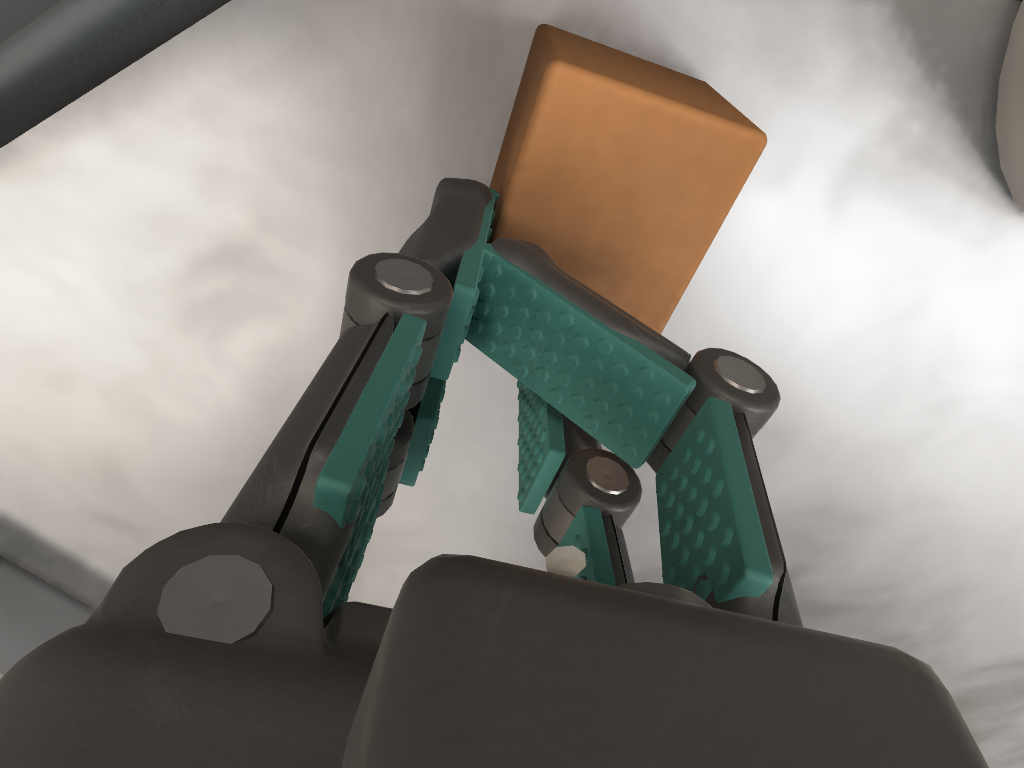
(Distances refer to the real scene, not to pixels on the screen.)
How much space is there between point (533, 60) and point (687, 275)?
0.186 feet

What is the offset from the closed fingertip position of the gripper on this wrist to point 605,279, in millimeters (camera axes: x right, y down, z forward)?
(22, -12, -4)

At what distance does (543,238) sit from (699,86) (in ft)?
0.173

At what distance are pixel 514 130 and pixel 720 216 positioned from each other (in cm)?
4.9

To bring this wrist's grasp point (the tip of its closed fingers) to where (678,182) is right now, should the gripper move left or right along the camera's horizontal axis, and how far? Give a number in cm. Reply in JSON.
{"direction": "right", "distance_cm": 3.4}

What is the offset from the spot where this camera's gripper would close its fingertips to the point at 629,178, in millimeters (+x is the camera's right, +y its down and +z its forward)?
(24, -30, -18)

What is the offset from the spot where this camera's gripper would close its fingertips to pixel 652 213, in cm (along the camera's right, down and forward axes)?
(3.0, -2.4, -1.3)

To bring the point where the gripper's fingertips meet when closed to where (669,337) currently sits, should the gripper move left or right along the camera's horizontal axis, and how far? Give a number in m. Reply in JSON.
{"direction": "right", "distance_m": 0.053}

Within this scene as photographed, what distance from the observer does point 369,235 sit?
172 millimetres

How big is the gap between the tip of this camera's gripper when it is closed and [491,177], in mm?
53

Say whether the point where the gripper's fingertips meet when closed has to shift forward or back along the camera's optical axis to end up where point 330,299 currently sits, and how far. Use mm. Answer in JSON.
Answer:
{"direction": "forward", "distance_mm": 50}

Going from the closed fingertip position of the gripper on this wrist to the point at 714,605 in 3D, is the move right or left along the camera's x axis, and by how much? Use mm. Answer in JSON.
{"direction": "right", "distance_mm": 26}

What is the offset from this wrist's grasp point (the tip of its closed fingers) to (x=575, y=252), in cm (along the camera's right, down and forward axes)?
(1.5, -1.7, -0.8)

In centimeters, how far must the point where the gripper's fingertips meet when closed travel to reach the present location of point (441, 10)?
7.7

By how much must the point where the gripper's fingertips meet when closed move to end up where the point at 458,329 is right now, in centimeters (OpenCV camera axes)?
(-0.8, 0.2, -3.4)

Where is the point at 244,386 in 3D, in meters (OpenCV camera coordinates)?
(-0.092, 0.001, 0.206)

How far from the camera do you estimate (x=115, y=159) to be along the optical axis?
0.158 m

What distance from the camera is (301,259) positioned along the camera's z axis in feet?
0.580

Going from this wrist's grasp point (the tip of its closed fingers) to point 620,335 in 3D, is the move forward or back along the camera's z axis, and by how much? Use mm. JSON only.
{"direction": "back", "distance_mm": 35}

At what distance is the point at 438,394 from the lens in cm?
12.1
